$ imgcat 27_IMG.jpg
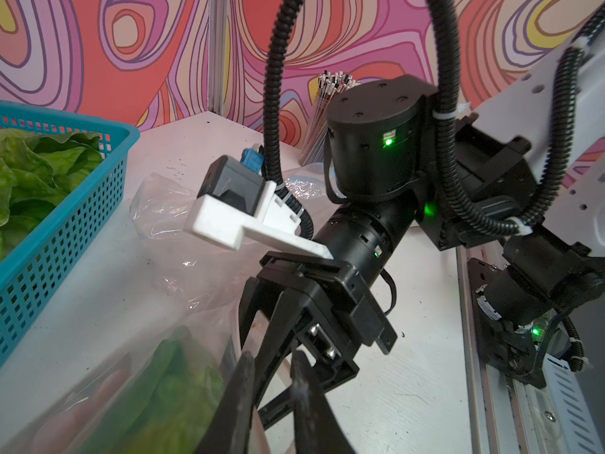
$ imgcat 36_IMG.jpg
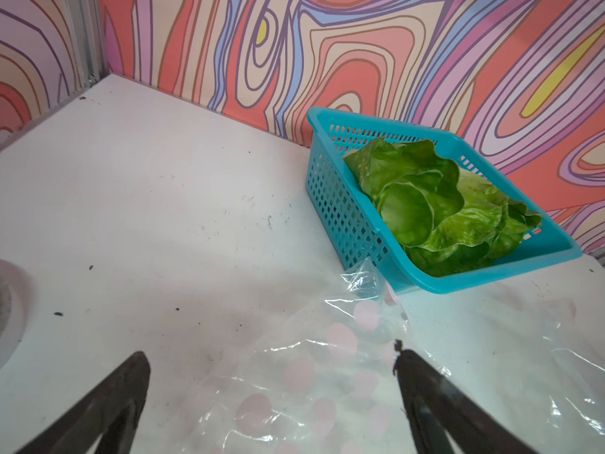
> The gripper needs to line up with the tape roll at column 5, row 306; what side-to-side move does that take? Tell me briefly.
18.7 centimetres to the left, approximately.
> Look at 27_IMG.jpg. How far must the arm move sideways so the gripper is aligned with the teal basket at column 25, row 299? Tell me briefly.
22.3 centimetres to the left.
